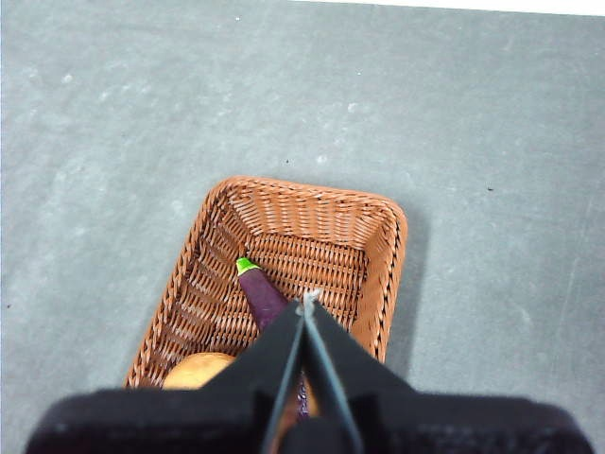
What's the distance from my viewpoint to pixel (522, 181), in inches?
17.4 inches
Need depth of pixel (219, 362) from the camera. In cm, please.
32.9 centimetres
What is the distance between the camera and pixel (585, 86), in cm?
48.6 centimetres
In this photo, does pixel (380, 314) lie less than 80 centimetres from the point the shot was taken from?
yes
